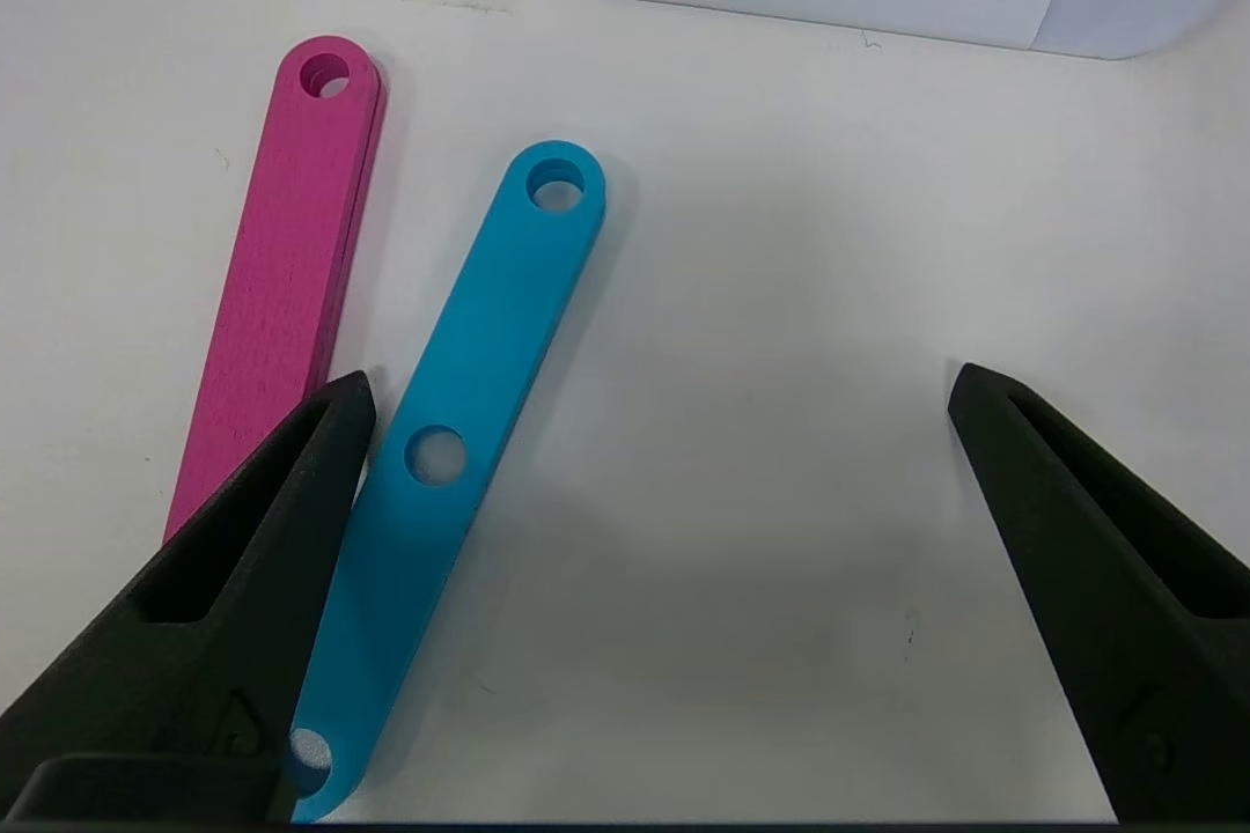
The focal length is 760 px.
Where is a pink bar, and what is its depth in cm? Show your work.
Pixel: (266, 368)
Endpoints: (226, 281), (341, 309)
Span in the image = sqrt((341 - 226)^2 + (309 - 281)^2) = 118 px
True span: about 2.0 cm
Distance = focal length * true span / span in the image = 760 * 2.0 / 118 = 12.9 cm
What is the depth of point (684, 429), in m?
0.130
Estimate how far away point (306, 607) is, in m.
0.098
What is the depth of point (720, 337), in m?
0.133
